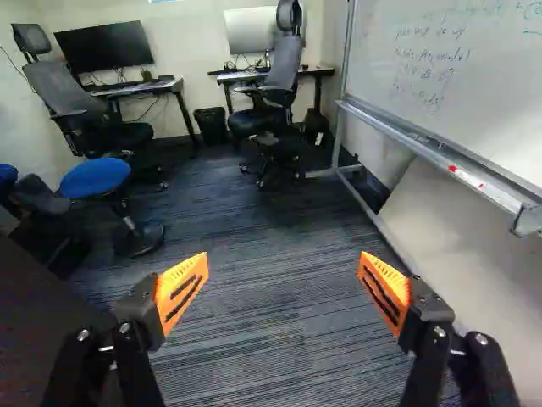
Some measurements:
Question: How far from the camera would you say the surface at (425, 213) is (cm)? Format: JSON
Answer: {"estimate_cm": 102.9}

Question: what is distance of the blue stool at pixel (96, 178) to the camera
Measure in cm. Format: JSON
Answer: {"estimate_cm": 102.7}

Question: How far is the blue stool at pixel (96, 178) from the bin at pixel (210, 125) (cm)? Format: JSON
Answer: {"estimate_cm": 169.3}

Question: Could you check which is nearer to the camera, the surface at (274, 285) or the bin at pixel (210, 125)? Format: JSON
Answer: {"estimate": "surface at (274, 285)"}

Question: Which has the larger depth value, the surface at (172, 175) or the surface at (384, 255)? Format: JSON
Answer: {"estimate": "surface at (172, 175)"}

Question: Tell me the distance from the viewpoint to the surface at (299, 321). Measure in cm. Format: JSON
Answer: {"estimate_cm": 96.3}

